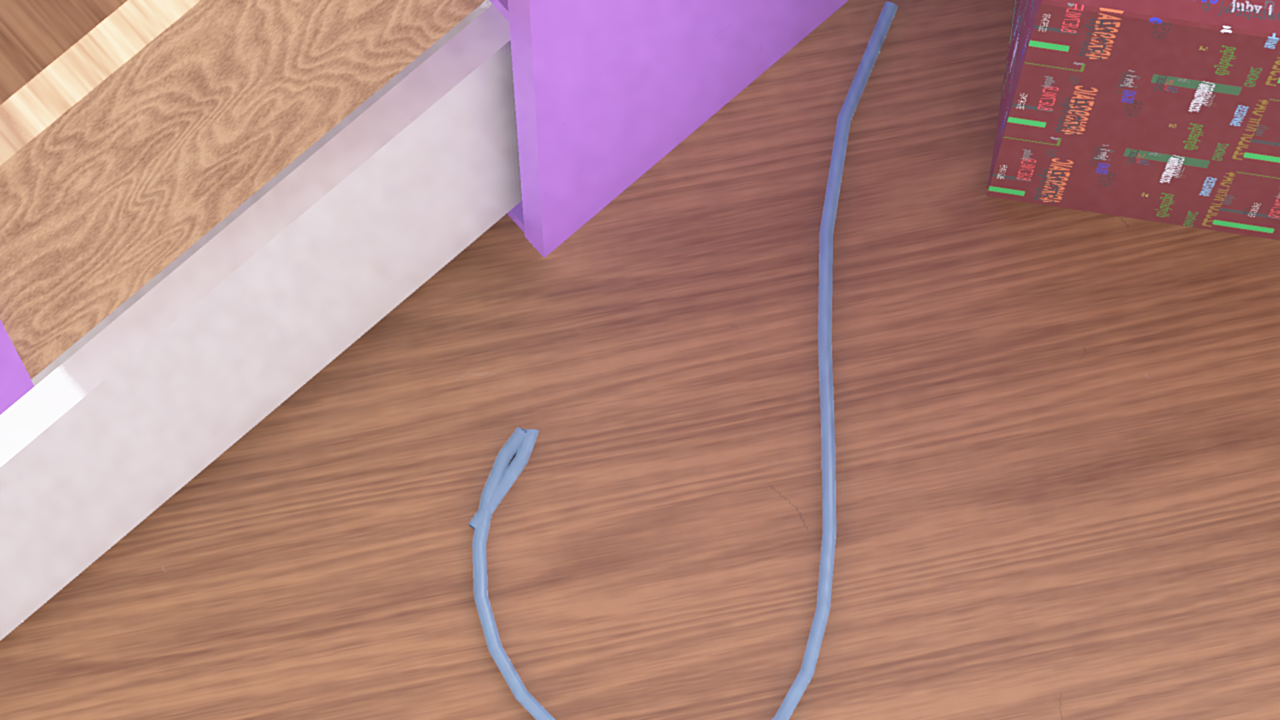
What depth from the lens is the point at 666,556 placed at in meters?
1.111

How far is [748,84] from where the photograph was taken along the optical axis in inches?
44.69

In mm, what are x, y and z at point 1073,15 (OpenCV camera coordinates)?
(86, -69, 990)

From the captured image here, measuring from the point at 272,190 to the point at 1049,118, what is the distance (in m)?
0.176

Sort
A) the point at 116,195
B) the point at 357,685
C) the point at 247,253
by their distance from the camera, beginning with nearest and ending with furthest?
the point at 116,195
the point at 247,253
the point at 357,685

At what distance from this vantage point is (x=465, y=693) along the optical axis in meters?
1.103

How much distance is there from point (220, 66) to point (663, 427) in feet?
0.876

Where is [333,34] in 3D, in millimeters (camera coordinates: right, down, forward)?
(-56, -59, 906)

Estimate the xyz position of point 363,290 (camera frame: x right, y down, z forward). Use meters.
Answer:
(-0.060, -0.015, 1.082)

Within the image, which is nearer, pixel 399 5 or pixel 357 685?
pixel 399 5

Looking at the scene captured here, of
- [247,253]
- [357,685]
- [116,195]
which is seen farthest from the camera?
[357,685]

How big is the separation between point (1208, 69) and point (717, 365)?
159 mm

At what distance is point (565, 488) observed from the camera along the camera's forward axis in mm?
1114

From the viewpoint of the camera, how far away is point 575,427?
111.7cm

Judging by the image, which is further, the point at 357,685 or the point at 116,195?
the point at 357,685

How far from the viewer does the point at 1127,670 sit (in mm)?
1105

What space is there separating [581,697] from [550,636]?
15mm

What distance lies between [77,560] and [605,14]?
193mm

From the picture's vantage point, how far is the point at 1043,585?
1.109 metres

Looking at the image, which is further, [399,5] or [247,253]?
[247,253]

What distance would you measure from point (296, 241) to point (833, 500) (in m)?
0.163

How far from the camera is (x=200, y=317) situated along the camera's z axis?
1000 millimetres

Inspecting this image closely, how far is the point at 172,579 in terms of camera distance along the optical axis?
1.109 meters
